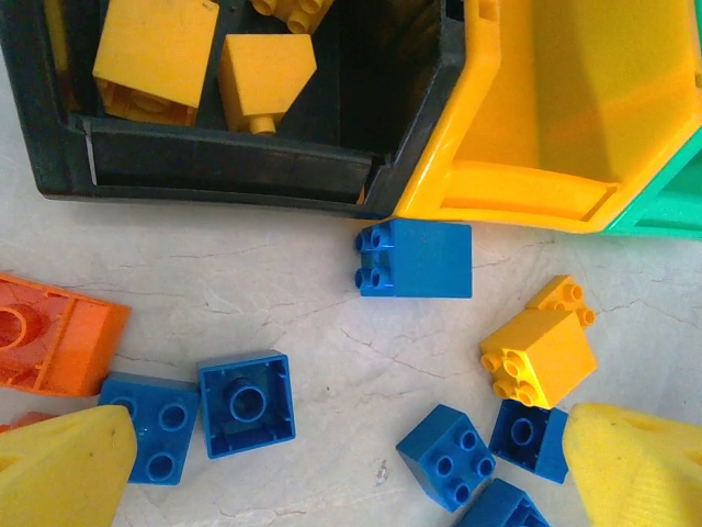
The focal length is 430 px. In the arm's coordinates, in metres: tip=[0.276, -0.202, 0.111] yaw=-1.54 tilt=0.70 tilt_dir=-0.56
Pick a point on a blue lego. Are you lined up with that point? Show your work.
Blue lego: pixel (247, 394)
Where the gripper would land if lowered straight down: (261, 380)
Gap right in the picture ≈ -0.005 m
Gap up in the picture ≈ -0.005 m
Picture right, in the arm's axes = (cos(yaw), sin(yaw)) = (cos(-1.54), sin(-1.54)) = (0.031, -1.000)
Picture up, in the arm's axes = (-sin(yaw), cos(yaw)) = (1.000, 0.031)
Move = gap right × picture right + gap up × picture up = -0.005 × (0.031, -1.000) + (-0.005) × (1.000, 0.031) = (-0.005, 0.005) m
New position = tip + move = (0.276, -0.202) + (-0.005, 0.005) = (0.271, -0.197) m
Length of the move = √((-0.005)² + 0.005²) = 0.007 m
Lined up (within 0.02 m)? 0.007 < 0.02, so yes
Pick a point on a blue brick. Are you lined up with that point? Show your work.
Blue brick: pixel (444, 452)
Where the gripper would land if lowered straight down: (261, 380)
Gap right in the picture ≈ 0.081 m
Gap up in the picture ≈ -0.037 m
Picture right, in the arm's axes = (cos(yaw), sin(yaw)) = (cos(-1.54), sin(-1.54)) = (0.031, -1.000)
Picture up, in the arm's axes = (-sin(yaw), cos(yaw)) = (1.000, 0.031)
Move = gap right × picture right + gap up × picture up = 0.081 × (0.031, -1.000) + (-0.037) × (1.000, 0.031) = (-0.034, -0.082) m
New position = tip + move = (0.276, -0.202) + (-0.034, -0.082) = (0.242, -0.284) m
Length of the move = √((-0.034)² + (-0.082)²) = 0.089 m
Lined up (within 0.02 m)? 0.089 ≥ 0.02, so no
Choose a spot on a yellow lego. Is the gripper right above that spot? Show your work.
Yellow lego: pixel (155, 48)
Where the gripper would land if lowered straight down: (261, 380)
Gap right in the picture ≈ -0.042 m
Gap up in the picture ≈ 0.109 m
Picture right, in the arm's axes = (cos(yaw), sin(yaw)) = (cos(-1.54), sin(-1.54)) = (0.031, -1.000)
Picture up, in the arm's axes = (-sin(yaw), cos(yaw)) = (1.000, 0.031)
Move = gap right × picture right + gap up × picture up = -0.042 × (0.031, -1.000) + 0.109 × (1.000, 0.031) = (0.108, 0.045) m
New position = tip + move = (0.276, -0.202) + (0.108, 0.045) = (0.384, -0.157) m
Length of the move = √(0.108² + 0.045²) = 0.117 m
Lined up (within 0.02 m)? 0.117 ≥ 0.02, so no
